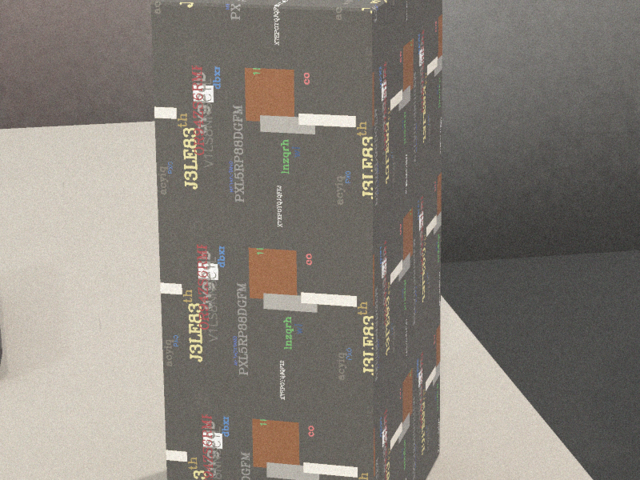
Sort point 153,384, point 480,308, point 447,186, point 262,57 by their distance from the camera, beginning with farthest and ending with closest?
point 447,186 → point 480,308 → point 153,384 → point 262,57

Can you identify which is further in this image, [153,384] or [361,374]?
[153,384]

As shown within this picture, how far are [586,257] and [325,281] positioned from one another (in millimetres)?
3174

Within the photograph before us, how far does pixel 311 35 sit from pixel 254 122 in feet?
0.101

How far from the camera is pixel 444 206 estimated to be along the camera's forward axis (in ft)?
11.977

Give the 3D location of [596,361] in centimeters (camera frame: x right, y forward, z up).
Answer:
(43.9, 315.1, -19.2)

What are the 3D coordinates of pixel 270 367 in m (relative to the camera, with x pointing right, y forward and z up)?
(-0.014, 0.583, -0.038)

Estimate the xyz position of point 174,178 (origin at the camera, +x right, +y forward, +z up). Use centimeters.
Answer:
(-4.2, 57.5, 1.8)

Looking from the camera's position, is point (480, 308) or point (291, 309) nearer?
point (291, 309)

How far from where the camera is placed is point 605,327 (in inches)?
130.34

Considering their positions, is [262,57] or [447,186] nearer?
[262,57]

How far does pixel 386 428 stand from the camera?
23.53 inches

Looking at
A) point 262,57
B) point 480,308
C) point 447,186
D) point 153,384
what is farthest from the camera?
point 447,186

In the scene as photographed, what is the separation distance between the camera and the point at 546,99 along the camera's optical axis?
3632 mm

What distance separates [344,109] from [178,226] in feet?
0.205

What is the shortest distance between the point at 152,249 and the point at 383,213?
14.69 inches

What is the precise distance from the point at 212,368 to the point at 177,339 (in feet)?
0.044

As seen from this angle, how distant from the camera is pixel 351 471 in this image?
586 mm

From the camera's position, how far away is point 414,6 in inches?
23.63

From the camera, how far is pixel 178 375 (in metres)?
0.592

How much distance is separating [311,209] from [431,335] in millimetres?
109

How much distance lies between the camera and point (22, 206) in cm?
101.3

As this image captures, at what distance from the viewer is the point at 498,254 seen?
3.697 m
